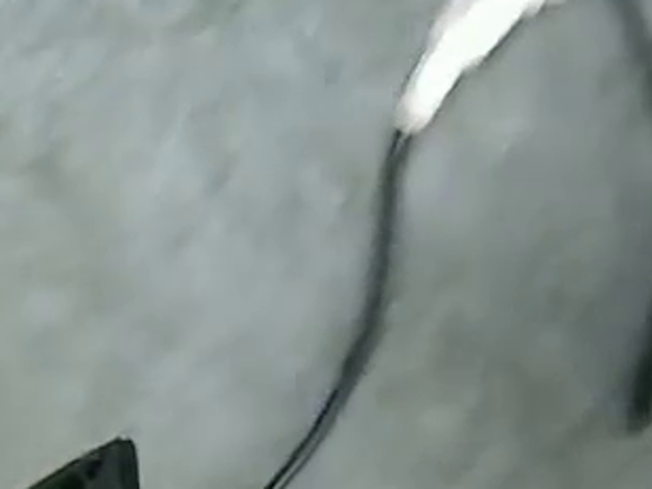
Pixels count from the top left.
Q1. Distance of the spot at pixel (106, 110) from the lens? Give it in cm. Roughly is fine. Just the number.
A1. 21

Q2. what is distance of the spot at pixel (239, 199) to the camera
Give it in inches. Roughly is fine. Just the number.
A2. 9

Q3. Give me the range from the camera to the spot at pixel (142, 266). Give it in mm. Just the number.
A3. 218

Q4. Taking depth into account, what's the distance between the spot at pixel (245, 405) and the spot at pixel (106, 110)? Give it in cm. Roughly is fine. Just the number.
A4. 8

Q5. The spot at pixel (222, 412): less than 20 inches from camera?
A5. yep

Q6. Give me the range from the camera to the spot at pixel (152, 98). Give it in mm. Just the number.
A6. 211

